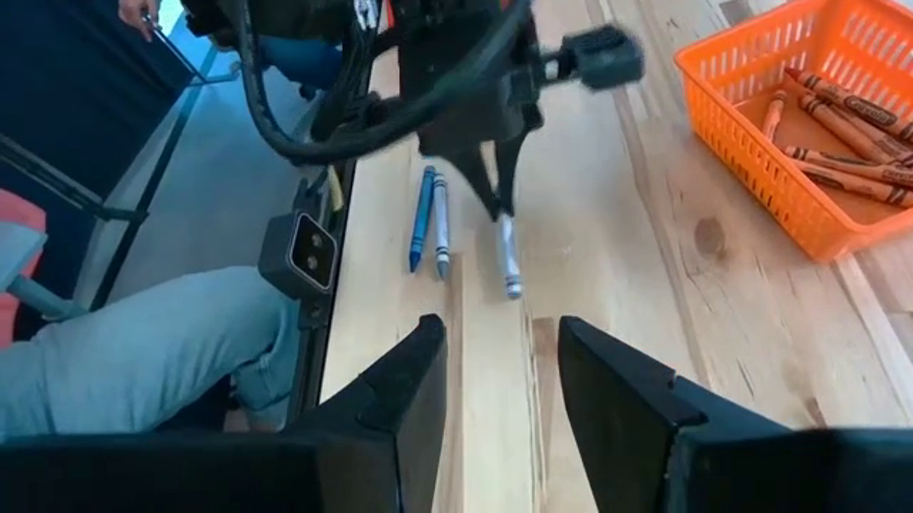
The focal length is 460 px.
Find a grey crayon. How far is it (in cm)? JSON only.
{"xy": [505, 221], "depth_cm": 30.7}
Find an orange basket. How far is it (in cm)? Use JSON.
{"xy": [842, 40], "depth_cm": 28.5}
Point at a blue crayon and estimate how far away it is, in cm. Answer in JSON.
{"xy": [422, 213], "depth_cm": 34.1}
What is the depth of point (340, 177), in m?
0.396
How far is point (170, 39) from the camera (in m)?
2.222
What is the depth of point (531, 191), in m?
0.332
